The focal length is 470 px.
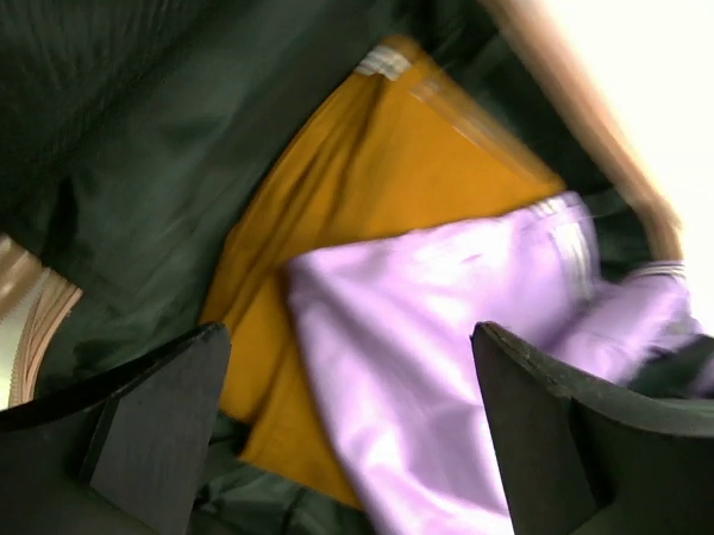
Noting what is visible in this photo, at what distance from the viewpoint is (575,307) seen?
37.0 cm

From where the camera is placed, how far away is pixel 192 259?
296 mm

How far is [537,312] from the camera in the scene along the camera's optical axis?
1.181ft

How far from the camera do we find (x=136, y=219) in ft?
0.71

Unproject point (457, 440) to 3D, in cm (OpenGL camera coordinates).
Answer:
(6.1, -10.5, -27.6)

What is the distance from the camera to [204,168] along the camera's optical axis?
0.24 metres

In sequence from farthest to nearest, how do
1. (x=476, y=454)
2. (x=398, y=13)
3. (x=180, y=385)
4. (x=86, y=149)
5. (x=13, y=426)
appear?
(x=398, y=13)
(x=476, y=454)
(x=86, y=149)
(x=180, y=385)
(x=13, y=426)

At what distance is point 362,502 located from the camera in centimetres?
28.4

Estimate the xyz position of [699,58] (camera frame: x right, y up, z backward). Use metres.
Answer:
(0.356, 0.217, -0.475)

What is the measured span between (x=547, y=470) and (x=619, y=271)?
39.5cm

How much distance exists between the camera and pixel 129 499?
0.09 meters

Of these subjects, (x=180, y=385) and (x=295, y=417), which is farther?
(x=295, y=417)

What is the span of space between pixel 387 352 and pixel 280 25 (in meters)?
0.19

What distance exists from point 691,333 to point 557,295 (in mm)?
98

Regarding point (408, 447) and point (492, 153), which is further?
point (492, 153)

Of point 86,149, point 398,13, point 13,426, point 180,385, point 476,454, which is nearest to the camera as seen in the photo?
point 13,426

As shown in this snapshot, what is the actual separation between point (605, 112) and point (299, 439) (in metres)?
0.35

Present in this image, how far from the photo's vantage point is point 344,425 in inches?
10.93

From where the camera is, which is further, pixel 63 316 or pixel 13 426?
pixel 63 316

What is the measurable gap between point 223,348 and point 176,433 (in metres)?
0.04

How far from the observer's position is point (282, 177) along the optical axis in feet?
1.04

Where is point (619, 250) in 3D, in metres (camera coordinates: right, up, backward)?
(0.250, 0.016, -0.435)

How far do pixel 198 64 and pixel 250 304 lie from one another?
13.8cm
